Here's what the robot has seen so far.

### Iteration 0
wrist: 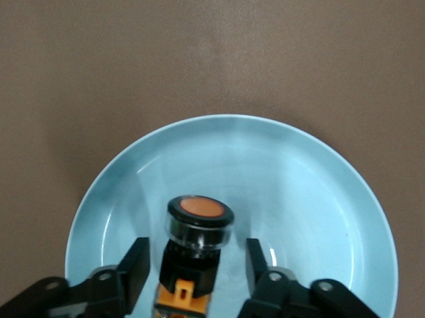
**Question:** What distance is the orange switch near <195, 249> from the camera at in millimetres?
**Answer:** From where the picture was taken, the orange switch near <195, 249> is about 134 mm away.


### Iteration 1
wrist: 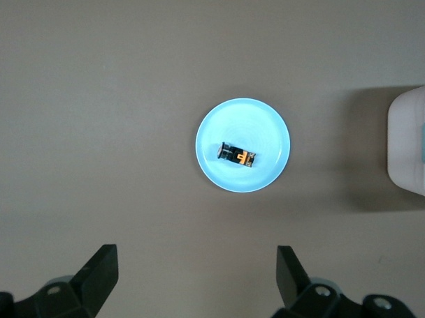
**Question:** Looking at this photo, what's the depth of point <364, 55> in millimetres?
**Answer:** Relative to the camera, point <364, 55> sits at a depth of 539 mm.

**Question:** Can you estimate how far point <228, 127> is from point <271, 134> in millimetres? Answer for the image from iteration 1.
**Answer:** The 3D distance between point <271, 134> and point <228, 127> comes to 88 mm.

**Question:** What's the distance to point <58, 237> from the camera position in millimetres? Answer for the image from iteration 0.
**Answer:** From where the picture was taken, point <58, 237> is about 175 mm away.

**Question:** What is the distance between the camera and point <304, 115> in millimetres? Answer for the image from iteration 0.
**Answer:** The depth at point <304, 115> is 161 mm.

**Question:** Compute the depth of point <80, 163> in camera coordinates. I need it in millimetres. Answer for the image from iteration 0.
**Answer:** Looking through the camera, point <80, 163> is about 170 mm away.

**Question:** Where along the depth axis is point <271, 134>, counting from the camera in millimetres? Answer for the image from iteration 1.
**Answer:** Relative to the camera, point <271, 134> sits at a depth of 544 mm.

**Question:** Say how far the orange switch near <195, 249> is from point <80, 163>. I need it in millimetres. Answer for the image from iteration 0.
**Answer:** Between the orange switch near <195, 249> and point <80, 163>, the distance is 93 mm.

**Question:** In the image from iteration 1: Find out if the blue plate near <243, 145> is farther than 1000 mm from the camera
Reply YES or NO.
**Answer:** NO

